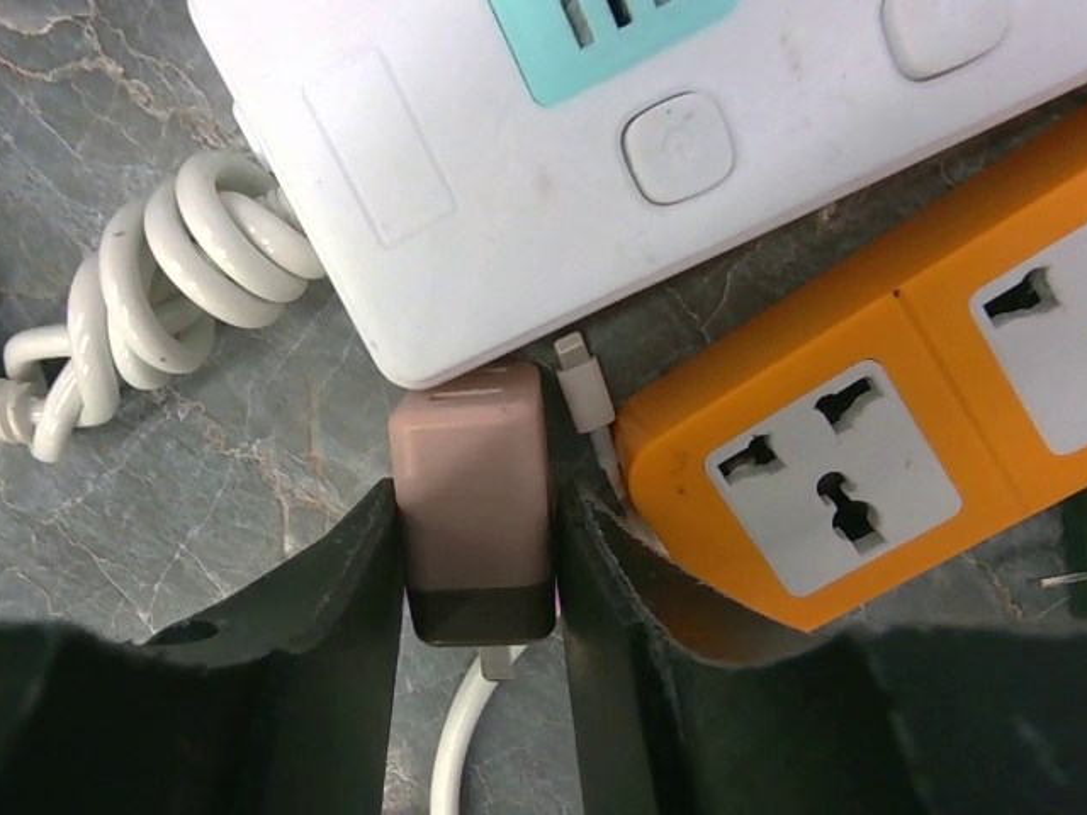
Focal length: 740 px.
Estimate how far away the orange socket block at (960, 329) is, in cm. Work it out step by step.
Real size ≈ 5.5 cm
Opposite edges: (896, 229), (1067, 495)
Size in pixels = √((1067 − 896)² + (495 − 229)²) = 316 px
Distance = focal length × real size ÷ size in pixels = 740 × 5.5 ÷ 316 = 12.9 cm
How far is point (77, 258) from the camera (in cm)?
16.0
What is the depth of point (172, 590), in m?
0.18
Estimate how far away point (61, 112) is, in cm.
15.1
